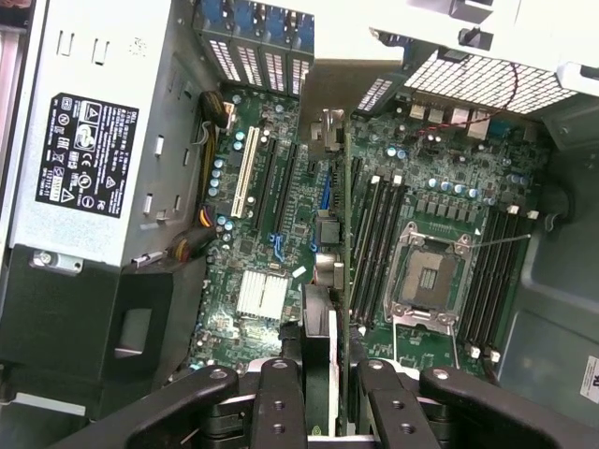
i need the depth for the motherboard near (430,187)
~358 millimetres
Which is closest to the camera between the gpu near (324,346) and the open CPU socket near (425,275)?
the gpu
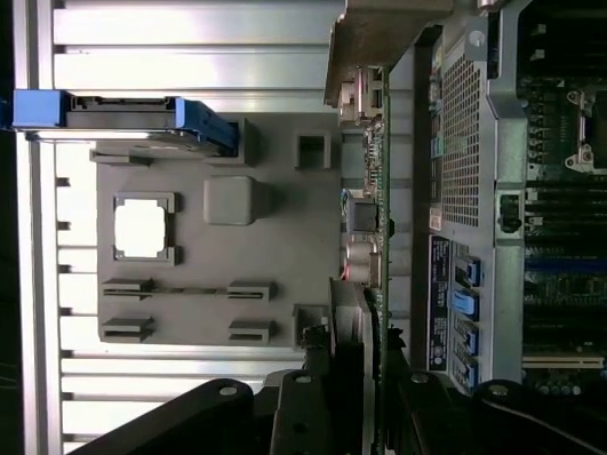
i need the depth for the gpu near (375,221)
~147 millimetres
Which is closest to the camera between the spot at pixel (366,314) and the spot at pixel (214,173)?
the spot at pixel (366,314)
